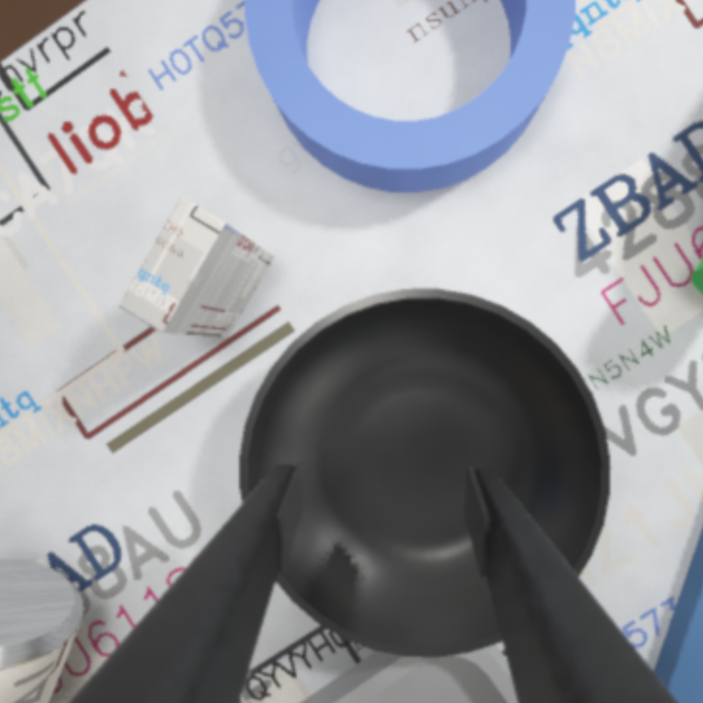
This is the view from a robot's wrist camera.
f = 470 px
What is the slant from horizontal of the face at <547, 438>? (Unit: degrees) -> 40
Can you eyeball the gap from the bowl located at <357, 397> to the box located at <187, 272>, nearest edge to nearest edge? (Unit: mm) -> 26
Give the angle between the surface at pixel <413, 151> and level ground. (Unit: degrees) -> 0
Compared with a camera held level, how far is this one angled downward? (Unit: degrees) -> 83
